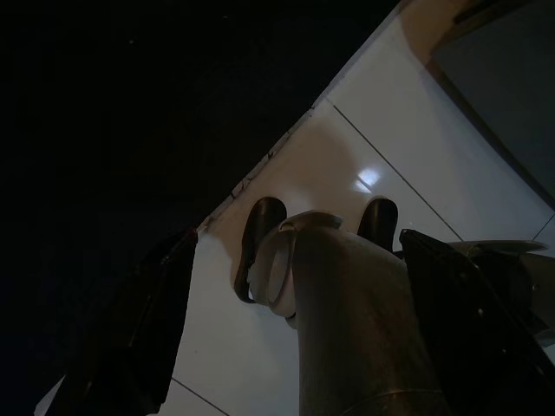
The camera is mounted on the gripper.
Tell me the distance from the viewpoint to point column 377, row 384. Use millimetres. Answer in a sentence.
The estimated depth of point column 377, row 384 from the camera is 108 mm.

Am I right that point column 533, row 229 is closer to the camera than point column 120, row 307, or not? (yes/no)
no

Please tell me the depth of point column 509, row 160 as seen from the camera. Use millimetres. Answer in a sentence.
The distance between the lens and point column 509, row 160 is 714 mm.

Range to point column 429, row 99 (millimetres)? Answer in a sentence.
In camera coordinates, point column 429, row 99 has a depth of 662 mm.

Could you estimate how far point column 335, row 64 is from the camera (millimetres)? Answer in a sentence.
Point column 335, row 64 is at a depth of 601 mm.

